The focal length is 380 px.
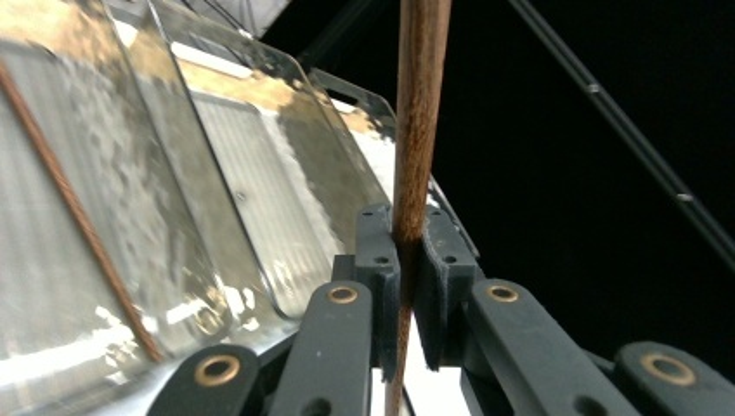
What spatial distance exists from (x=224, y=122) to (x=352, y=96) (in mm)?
185

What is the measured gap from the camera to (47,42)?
270 mm

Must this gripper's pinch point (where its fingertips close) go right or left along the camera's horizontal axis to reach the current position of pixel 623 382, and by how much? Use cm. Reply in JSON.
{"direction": "right", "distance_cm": 2.8}

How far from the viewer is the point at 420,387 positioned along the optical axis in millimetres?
370

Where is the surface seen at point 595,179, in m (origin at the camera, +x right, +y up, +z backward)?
(0.656, 0.083, -1.076)

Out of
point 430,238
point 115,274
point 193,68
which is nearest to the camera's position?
point 430,238

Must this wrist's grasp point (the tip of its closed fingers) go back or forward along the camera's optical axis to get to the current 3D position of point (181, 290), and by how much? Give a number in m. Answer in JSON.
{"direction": "forward", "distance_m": 0.088}

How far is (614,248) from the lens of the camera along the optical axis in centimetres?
106.2

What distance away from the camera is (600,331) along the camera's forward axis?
1090 mm

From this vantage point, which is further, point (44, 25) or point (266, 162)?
point (266, 162)

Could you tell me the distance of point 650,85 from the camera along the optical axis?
39.36 inches

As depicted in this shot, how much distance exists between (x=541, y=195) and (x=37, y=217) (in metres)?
1.189

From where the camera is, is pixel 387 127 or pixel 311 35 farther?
pixel 311 35

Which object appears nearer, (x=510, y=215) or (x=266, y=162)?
(x=266, y=162)

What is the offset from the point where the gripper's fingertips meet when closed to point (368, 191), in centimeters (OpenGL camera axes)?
(-0.9, 2.4, -25.6)

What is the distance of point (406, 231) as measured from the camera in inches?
3.48

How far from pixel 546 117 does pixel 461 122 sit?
262 millimetres

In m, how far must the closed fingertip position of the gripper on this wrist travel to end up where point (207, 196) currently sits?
0.161

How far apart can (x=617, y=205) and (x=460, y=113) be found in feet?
1.793

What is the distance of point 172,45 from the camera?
0.318 m

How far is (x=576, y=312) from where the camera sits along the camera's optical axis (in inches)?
44.10

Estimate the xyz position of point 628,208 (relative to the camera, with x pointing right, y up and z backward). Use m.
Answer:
(0.726, -0.002, -1.039)

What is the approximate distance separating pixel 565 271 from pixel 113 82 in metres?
1.203

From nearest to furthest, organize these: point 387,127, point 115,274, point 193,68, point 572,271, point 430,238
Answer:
point 430,238
point 115,274
point 193,68
point 387,127
point 572,271

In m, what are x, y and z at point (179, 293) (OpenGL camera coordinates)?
(-0.102, -0.046, -0.203)

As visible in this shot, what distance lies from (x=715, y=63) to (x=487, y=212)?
26.41 inches

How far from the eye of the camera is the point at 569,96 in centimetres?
110.2
